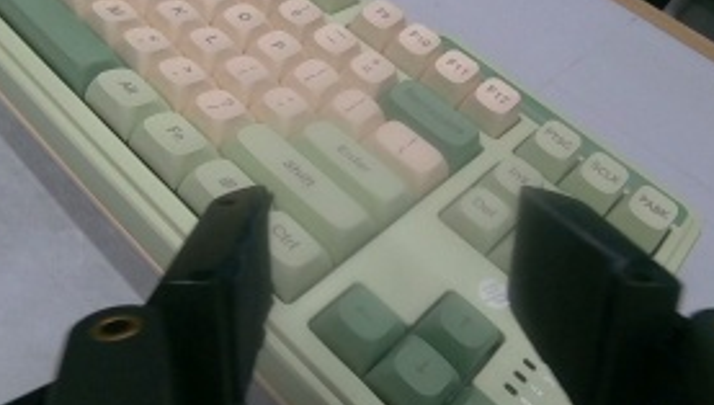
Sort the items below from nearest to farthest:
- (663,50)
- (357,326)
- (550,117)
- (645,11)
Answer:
(357,326) < (550,117) < (663,50) < (645,11)

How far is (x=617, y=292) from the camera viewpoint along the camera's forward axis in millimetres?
75

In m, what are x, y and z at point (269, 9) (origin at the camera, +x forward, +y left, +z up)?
(0.215, 0.034, 0.074)

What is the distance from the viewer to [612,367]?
7.6 cm

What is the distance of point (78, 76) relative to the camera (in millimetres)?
172

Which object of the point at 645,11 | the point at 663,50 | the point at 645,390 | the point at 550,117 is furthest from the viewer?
the point at 645,11

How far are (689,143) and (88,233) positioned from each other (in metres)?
0.294

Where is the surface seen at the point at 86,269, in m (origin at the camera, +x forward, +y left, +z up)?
(0.158, 0.077, -0.019)

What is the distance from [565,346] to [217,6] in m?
0.177

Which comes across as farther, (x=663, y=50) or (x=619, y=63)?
(x=663, y=50)

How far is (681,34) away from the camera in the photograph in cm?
43.3

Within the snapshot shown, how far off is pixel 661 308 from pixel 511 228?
0.103 m

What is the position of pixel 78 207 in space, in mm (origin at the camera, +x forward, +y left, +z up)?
(170, 86, -2)

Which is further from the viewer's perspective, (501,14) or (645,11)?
(645,11)

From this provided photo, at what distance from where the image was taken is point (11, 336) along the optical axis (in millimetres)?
140

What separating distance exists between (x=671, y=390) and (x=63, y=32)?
0.190 meters

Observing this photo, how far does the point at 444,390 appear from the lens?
5.19 inches

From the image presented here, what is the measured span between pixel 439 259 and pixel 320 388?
2.08 inches

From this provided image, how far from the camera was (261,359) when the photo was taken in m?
0.142

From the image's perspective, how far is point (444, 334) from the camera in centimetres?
14.2

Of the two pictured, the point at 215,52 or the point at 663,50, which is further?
the point at 663,50

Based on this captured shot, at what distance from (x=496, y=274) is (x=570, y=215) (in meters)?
0.077

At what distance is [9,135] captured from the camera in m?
0.181
